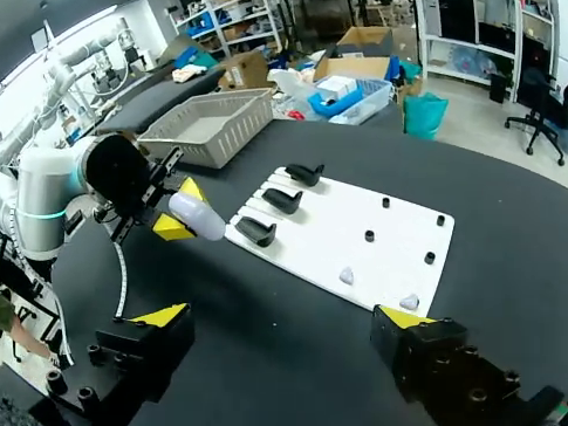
**What distance separates the spot at (163, 322) from the camera?
1: 77 millimeters 2: 144 millimeters**
1: 77 millimeters

**is the spot at (480, 284) behind the spot at (163, 107) depth-wise
1: No 2: Yes**
1: No

**Report the depth difference of the spot at (384, 200) with respect to the spot at (424, 362).
1: 479 millimeters 2: 142 millimeters 3: 261 millimeters 4: 877 millimeters**
3: 261 millimeters

**How far from the spot at (424, 362) is the spot at (384, 200)?
1: 159 millimeters 2: 284 millimeters**
2: 284 millimeters

**Find the distance between the spot at (299, 227) and the spot at (163, 107).
1: 2264 millimeters 2: 8124 millimeters 3: 1195 millimeters 4: 4289 millimeters**
3: 1195 millimeters

